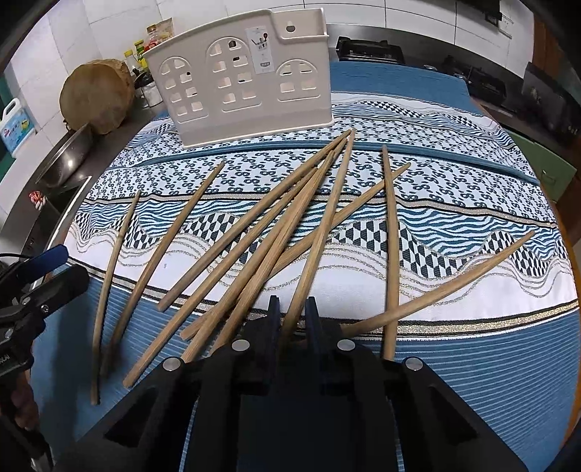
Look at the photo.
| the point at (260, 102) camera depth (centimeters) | 20.4 |
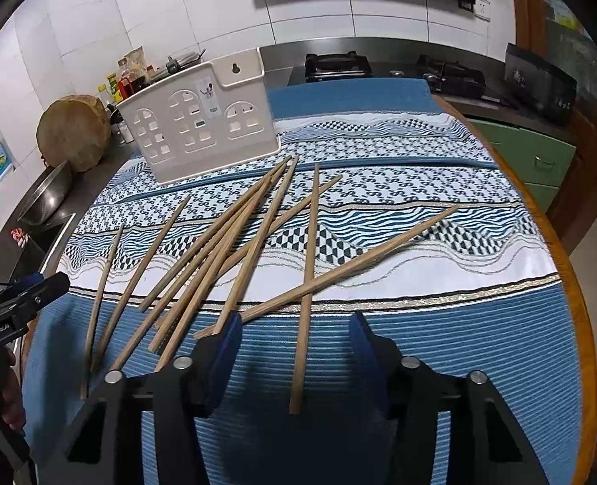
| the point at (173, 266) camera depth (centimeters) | 21.2 |
